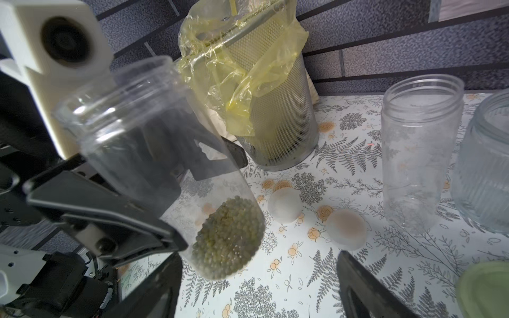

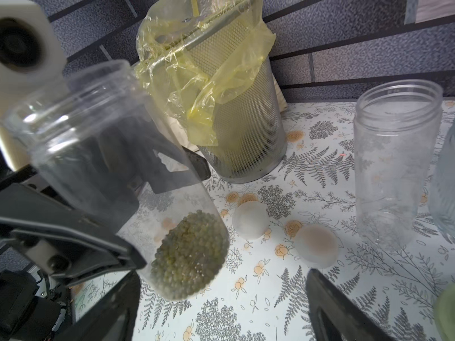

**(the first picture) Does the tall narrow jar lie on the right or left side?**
Right

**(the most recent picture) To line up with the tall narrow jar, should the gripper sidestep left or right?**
Right

